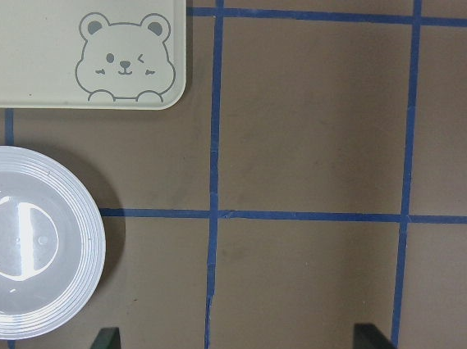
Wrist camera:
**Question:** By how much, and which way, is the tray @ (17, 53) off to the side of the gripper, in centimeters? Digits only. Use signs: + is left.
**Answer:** +23.1

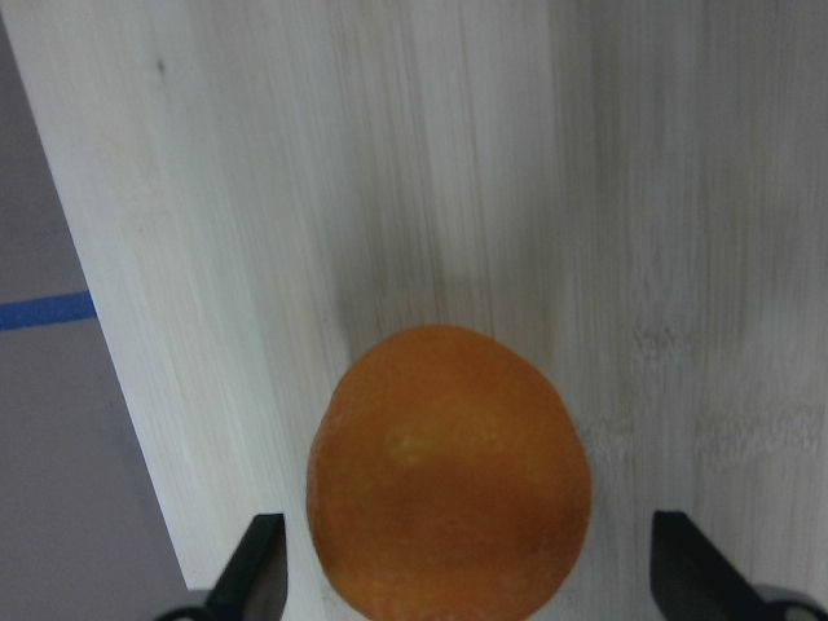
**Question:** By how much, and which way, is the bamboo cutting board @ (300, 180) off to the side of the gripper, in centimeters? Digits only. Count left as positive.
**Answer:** +4.7

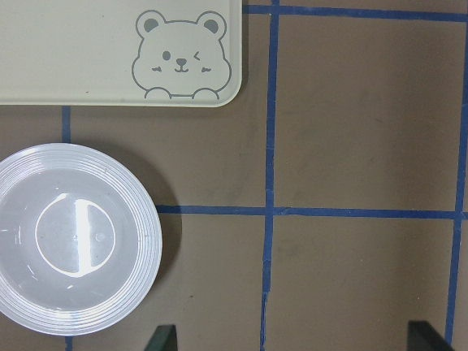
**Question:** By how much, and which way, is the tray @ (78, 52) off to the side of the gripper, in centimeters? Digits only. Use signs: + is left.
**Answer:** +22.6

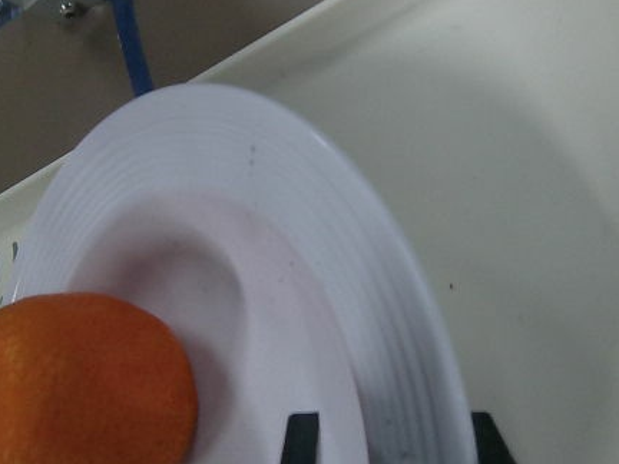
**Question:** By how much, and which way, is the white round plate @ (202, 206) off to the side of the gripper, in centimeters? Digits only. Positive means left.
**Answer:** +5.1

